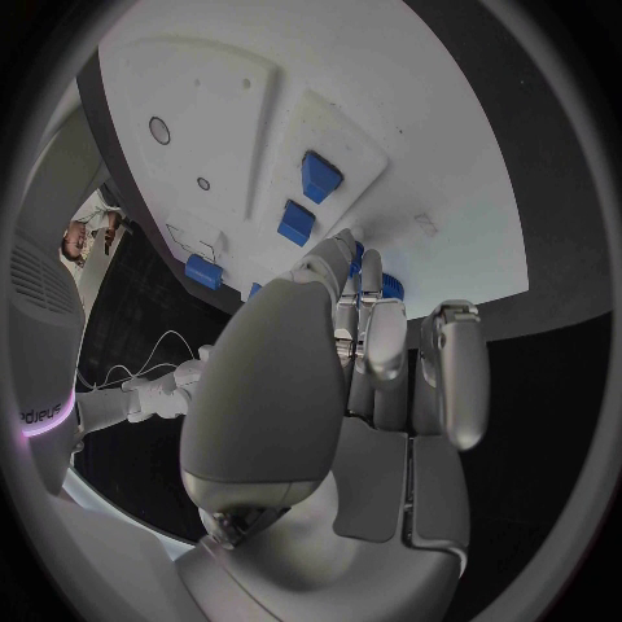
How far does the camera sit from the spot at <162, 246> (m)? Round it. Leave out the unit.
0.28
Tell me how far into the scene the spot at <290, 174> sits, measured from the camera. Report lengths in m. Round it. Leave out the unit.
0.09
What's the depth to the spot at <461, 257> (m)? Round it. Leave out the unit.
0.10
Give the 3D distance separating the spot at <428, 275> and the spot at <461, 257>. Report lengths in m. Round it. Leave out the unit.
0.03
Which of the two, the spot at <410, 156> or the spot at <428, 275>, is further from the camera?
spot at <428, 275>
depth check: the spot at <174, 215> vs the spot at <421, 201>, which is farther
spot at <174, 215>
